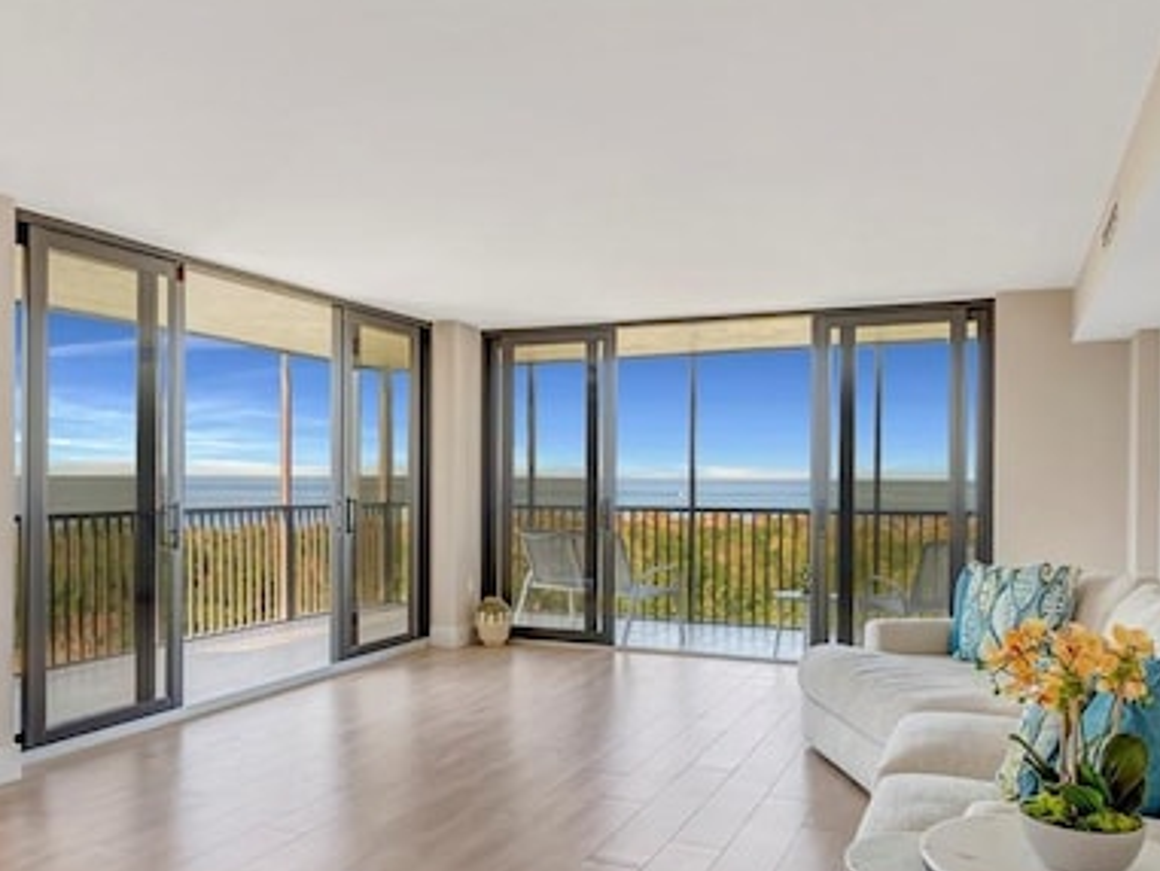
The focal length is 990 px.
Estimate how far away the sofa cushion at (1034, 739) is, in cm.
241.6
